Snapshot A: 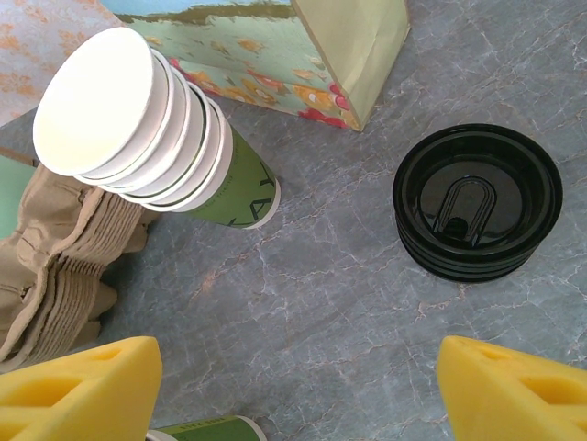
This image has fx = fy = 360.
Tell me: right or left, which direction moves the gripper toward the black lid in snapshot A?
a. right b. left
a. right
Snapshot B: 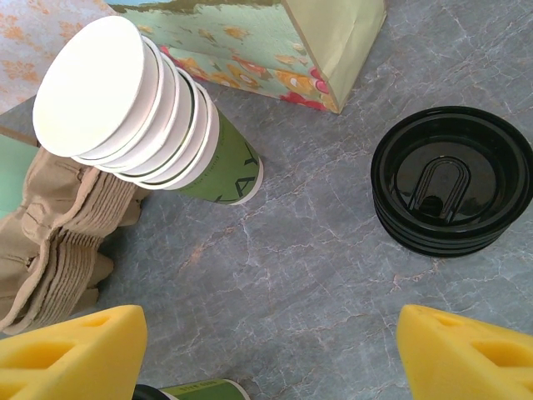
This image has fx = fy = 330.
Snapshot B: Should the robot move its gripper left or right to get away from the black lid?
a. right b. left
b. left
